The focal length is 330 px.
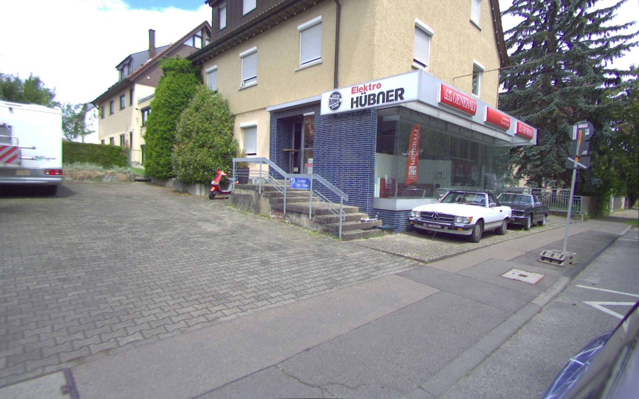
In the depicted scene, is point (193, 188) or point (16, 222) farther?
point (193, 188)

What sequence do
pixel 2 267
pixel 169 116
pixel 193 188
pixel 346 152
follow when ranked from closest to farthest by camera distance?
pixel 2 267 → pixel 346 152 → pixel 193 188 → pixel 169 116

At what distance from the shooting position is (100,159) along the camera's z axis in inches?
634

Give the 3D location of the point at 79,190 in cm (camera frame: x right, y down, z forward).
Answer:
(-869, -17, 1216)

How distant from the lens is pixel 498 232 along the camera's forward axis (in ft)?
30.4

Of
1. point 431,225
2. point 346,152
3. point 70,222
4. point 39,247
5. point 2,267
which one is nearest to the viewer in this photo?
point 2,267

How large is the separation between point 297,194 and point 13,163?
7923 millimetres

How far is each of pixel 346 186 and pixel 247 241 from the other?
13.9 feet

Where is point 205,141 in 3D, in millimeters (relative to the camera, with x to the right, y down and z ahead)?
(-4513, -2164, 13636)

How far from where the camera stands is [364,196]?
31.7ft

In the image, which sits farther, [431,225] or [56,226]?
[431,225]

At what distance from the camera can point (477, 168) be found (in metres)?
14.2

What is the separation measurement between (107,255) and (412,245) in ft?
19.4

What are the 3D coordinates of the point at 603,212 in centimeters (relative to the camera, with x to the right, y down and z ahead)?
(2010, 116, 2301)

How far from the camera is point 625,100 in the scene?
1764 centimetres

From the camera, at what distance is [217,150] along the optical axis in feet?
44.4

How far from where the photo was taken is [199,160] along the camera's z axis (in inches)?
528

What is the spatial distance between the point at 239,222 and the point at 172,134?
8.75 metres

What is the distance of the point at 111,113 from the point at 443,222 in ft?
105

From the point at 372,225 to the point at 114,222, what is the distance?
6.37 meters

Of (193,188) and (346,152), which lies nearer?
(346,152)

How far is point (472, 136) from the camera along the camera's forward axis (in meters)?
14.6

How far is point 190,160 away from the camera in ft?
44.1
